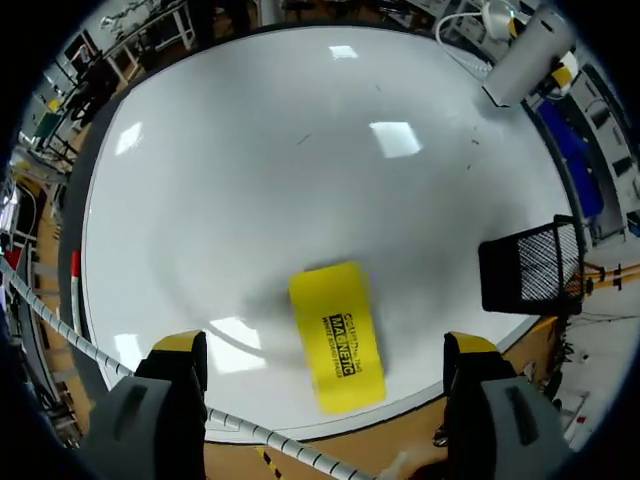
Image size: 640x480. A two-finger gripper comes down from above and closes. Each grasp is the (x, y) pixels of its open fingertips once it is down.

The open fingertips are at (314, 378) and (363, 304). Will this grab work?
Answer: No

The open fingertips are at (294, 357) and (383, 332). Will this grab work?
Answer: Yes

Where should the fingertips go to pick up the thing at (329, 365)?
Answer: [[291, 350], [383, 327]]

